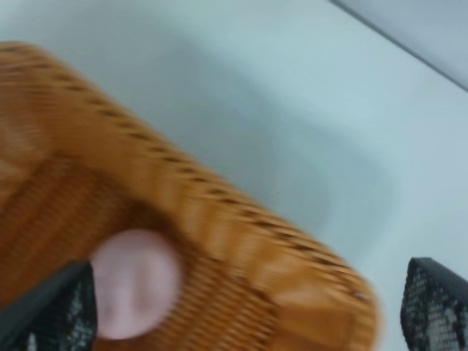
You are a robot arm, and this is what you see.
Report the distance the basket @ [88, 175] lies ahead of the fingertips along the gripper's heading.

21.7 centimeters

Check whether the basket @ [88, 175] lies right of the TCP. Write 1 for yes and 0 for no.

0

